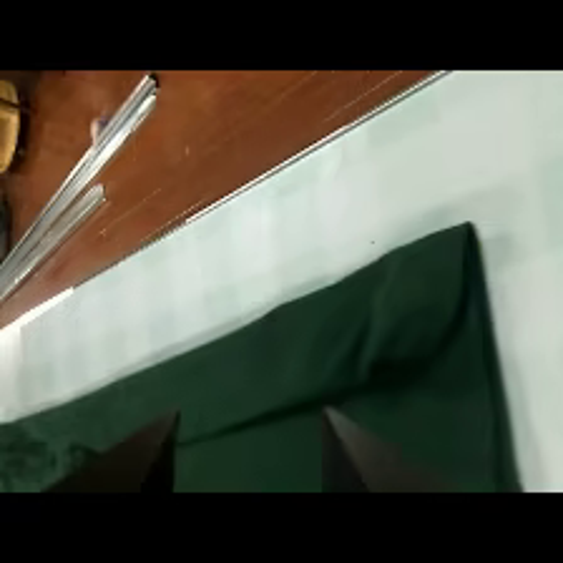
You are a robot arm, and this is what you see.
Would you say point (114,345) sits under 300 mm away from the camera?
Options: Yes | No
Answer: No
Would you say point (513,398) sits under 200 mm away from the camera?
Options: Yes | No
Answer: No
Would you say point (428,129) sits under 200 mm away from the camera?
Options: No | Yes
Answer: No
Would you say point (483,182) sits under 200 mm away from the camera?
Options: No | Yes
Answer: No
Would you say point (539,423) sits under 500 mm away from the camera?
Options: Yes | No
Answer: Yes
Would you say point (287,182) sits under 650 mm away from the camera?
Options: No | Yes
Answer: Yes
